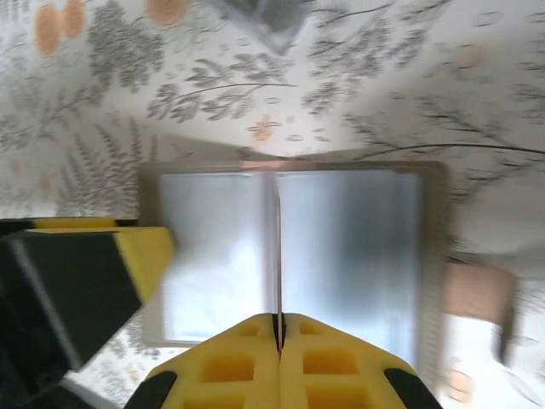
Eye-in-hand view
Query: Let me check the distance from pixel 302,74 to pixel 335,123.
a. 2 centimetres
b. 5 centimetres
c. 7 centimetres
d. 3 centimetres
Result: d
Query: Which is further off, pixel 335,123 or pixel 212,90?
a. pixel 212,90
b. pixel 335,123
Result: a
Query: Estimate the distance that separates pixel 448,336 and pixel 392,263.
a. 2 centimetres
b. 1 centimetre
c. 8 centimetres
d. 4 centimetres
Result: d
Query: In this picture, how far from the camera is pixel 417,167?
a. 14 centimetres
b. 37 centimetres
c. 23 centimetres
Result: a
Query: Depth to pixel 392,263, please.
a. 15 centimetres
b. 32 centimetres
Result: a
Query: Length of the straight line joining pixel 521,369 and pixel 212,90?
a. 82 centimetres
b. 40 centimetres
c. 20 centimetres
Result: c
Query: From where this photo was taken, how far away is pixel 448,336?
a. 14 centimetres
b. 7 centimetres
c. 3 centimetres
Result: a
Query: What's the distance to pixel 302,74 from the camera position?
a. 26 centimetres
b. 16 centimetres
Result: b
